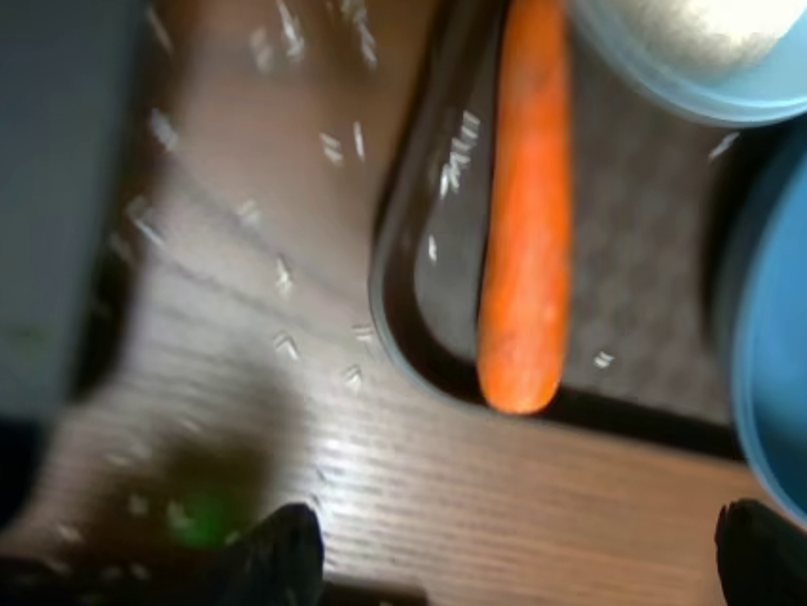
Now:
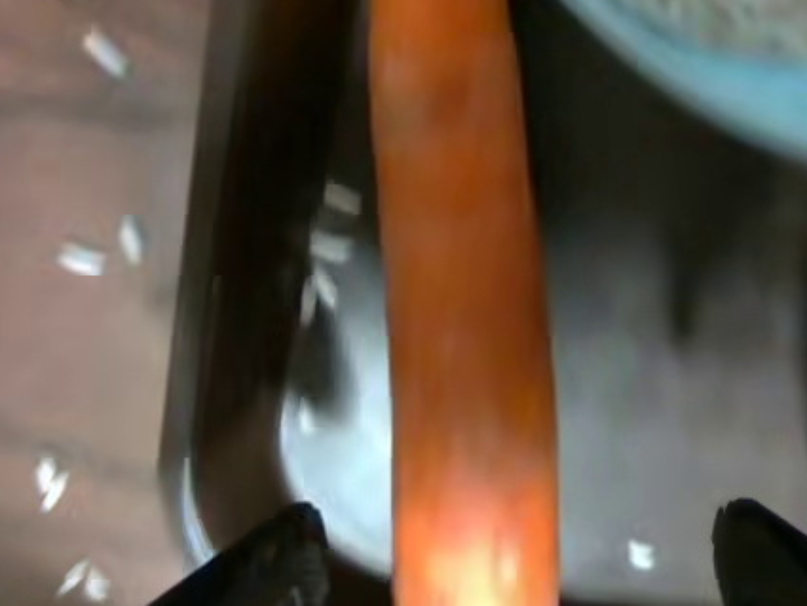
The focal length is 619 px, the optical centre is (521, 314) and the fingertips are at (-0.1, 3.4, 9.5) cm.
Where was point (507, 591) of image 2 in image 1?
[551, 320]
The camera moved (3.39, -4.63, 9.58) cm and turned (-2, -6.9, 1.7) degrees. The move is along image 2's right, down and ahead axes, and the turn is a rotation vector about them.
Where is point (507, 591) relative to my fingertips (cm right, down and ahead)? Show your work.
Same point in image 1: (551, 320)
Lens distortion: small
With the camera's turn undone = (551, 320) rotated by (2, 6.9, -1.7) degrees = (626, 296)
Parallax in y = 296 - 591 = -295 px
Pixels from centre = 296 - 314 = -18 px
Depth = (focal length * move down - pixels from centre * move ahead) / parallax = (619 * (-4.63) - (-18) * 9.58) / (-295) = (-2865.97 - (-172.44)) / (-295) = -2693.53 / (-295) = 9.1 cm
Right of the camera = (x - centre x) * depth / focal length = (507 - 521) * 9.1 / 619 = -0.2 cm
Down from the camera = (y - centre y) * depth / focal length = (591 - 314) * 9.1 / 619 = 4.1 cm
Offset = (right, down, depth) - fingertips = (-0.2, 4.1, 9.1) - (-0.1, 3.4, 9.5) = (-0.1, 0.7, -0.4) cm
Between the fingers? yes
